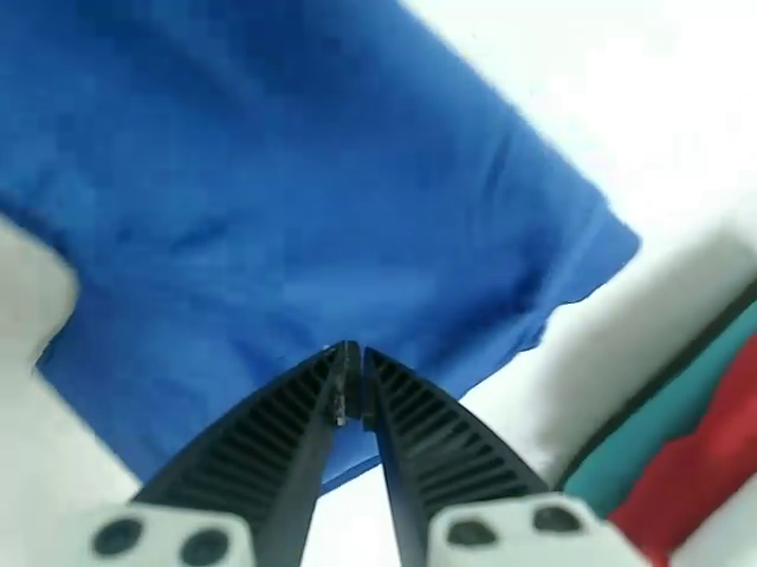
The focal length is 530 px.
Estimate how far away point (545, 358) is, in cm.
21.9
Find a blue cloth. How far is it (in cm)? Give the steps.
Location: (296, 178)
Edge pixels: (52, 246), (524, 120)
Size in the image = √((524 − 52)² + (246 − 120)²) = 489 px
Actual size ≈ 17.9 cm
Depth = focal length × actual size ÷ size in the image = 530 × 17.9 ÷ 489 = 19.4 cm
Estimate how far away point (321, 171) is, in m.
0.20
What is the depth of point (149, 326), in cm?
20.5
